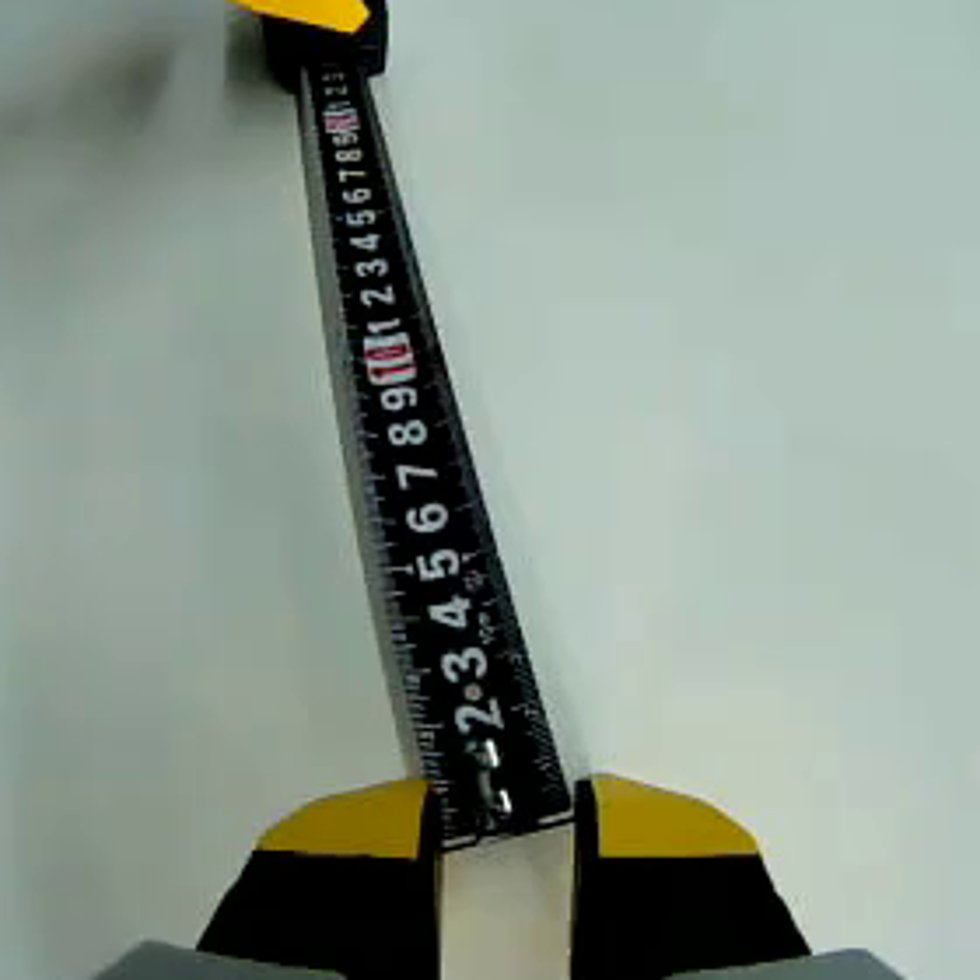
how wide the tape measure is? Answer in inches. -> 0.9 in.
